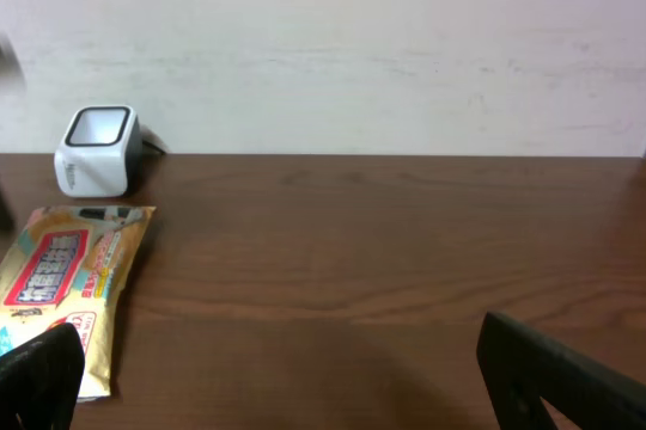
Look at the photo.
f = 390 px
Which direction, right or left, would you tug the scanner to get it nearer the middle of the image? Right.
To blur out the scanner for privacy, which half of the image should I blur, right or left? Left.
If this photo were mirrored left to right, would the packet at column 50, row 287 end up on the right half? Yes.
